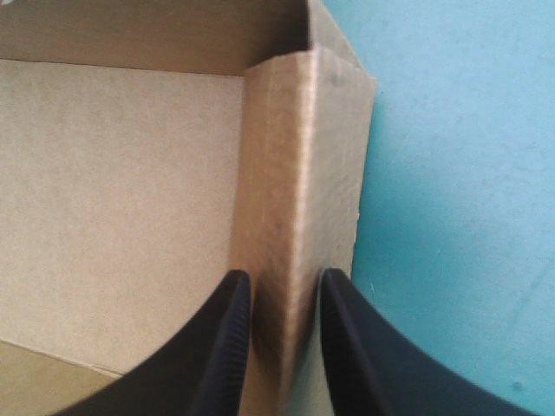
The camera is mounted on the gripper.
distance from camera to the point at (500, 329)?
A) 4.6 in
B) 2.7 in
C) 7.7 in
D) 13.0 in
Answer:
C
distance from camera to the point at (467, 32)?
A) 7.7 in
B) 26.5 in
C) 4.2 in
D) 14.3 in
Answer:
A
distance from camera to the point at (501, 260)?
A) 16.0 in
B) 7.7 in
C) 70.1 in
D) 33.5 in
Answer:
B
